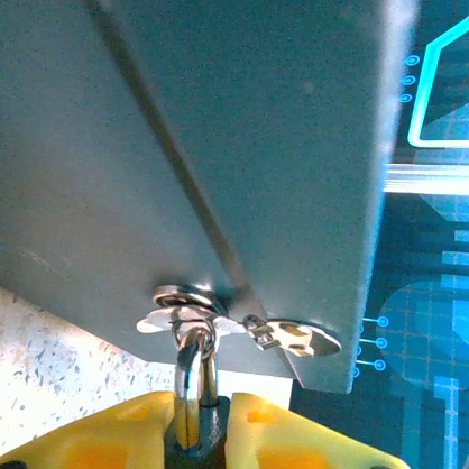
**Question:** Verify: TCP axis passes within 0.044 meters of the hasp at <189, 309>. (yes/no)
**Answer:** yes

